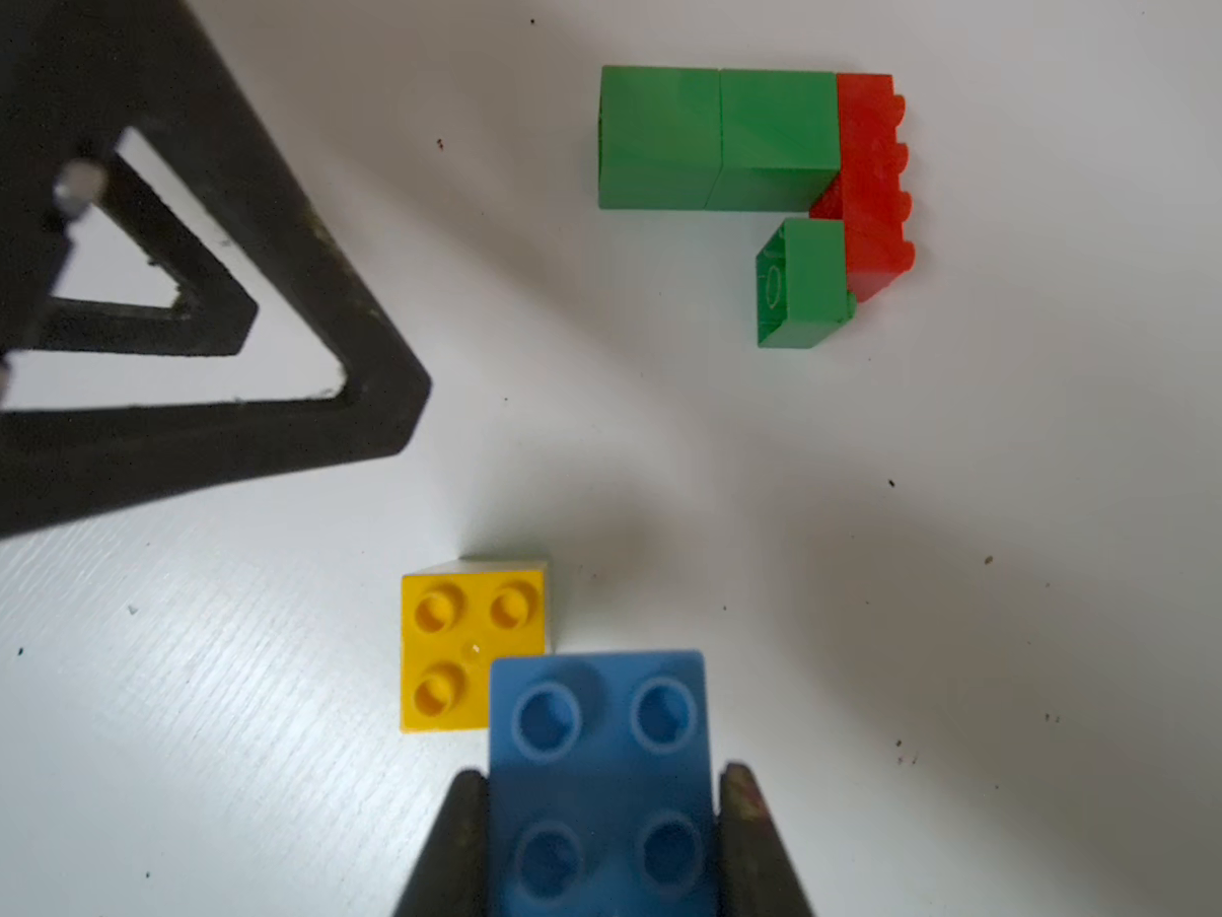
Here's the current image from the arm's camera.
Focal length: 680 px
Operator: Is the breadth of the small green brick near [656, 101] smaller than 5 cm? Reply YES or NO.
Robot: YES
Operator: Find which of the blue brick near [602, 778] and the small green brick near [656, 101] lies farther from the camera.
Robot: small green brick
